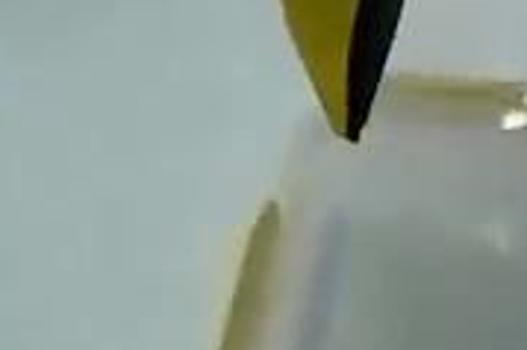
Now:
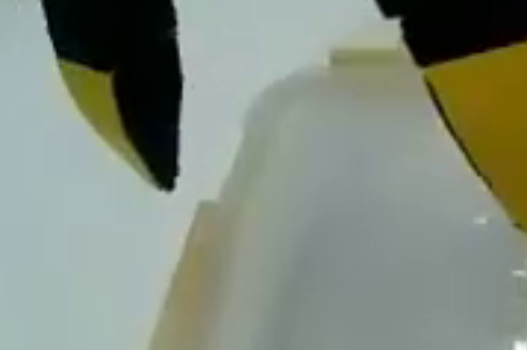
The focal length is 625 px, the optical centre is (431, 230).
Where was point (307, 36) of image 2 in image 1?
hidden
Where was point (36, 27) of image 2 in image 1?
[31, 15]
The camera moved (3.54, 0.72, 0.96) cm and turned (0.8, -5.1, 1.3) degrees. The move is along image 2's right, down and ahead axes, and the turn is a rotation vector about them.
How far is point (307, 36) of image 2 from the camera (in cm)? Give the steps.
Same point in image 1: hidden, so can't triangulate
Depth by eye: about 31.2 cm
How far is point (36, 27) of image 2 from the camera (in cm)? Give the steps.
Same point in image 1: (31, 15)
Lens distortion: too large to triangulate
Depth by eye: about 37.7 cm
